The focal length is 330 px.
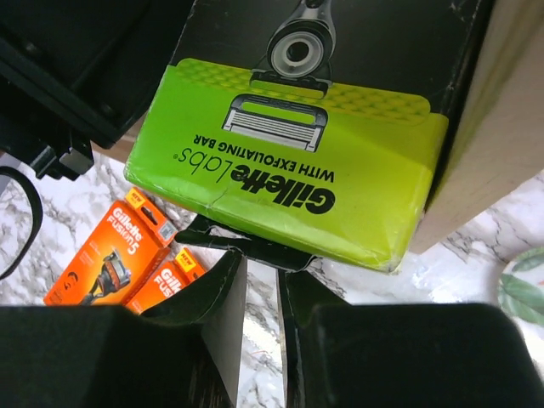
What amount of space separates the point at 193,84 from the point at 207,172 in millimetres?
33

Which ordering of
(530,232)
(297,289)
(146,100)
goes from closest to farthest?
(297,289), (146,100), (530,232)

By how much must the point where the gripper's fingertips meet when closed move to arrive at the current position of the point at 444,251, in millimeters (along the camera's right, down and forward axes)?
(171, 24, 172)

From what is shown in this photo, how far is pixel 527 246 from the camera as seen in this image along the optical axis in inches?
11.80

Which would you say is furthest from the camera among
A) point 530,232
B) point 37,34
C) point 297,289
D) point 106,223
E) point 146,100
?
point 106,223

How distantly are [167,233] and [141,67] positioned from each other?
1.003 ft

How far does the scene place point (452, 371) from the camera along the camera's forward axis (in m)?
0.030

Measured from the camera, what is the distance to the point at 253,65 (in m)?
0.110

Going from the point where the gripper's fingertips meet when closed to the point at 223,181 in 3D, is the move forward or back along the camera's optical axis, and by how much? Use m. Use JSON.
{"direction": "back", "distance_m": 0.044}

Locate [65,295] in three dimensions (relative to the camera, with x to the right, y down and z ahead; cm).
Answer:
(-27.7, 11.8, 43.6)

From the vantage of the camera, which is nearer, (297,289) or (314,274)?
(297,289)

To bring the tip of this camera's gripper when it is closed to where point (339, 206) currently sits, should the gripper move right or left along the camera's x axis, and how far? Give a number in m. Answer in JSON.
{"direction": "right", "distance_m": 0.024}

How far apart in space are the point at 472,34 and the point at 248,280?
1.078 feet

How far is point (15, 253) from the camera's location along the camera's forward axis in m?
0.516

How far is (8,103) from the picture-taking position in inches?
4.64

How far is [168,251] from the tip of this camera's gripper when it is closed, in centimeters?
29.6

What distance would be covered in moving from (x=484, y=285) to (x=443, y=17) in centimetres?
28.6

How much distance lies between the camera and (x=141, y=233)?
0.414m

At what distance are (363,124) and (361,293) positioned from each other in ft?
0.903

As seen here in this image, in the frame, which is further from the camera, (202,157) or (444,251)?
(444,251)

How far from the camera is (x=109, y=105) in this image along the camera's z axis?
127 millimetres

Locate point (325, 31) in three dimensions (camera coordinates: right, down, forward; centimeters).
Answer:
(1.6, -5.5, 10.4)

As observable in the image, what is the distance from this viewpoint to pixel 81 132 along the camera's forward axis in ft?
0.410

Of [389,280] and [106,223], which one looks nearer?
[389,280]

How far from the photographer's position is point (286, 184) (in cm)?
9.9

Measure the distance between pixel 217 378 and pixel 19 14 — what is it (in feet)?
0.426

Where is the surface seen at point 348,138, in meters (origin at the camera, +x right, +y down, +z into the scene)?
(0.021, -0.019, 0.096)
